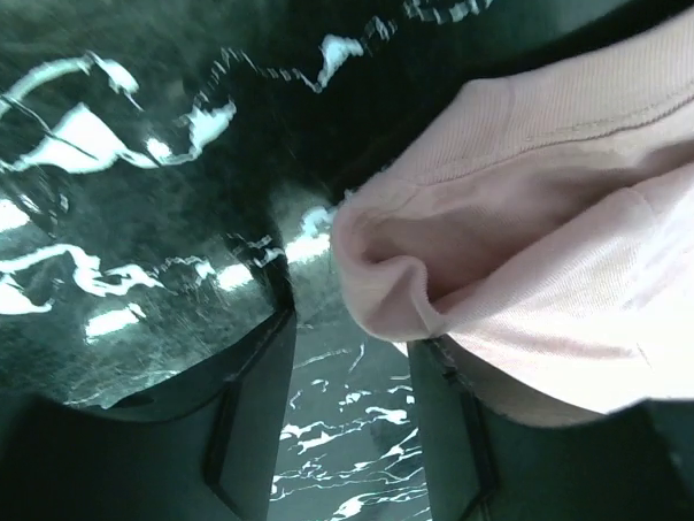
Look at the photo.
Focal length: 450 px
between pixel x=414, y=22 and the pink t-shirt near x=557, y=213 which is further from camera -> The pink t-shirt near x=557, y=213
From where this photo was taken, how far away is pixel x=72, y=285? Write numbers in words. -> Thirteen centimetres
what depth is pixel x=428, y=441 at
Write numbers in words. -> Eleven centimetres
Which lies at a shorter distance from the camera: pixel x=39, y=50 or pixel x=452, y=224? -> Pixel x=39, y=50
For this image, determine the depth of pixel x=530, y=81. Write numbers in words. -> Eleven centimetres
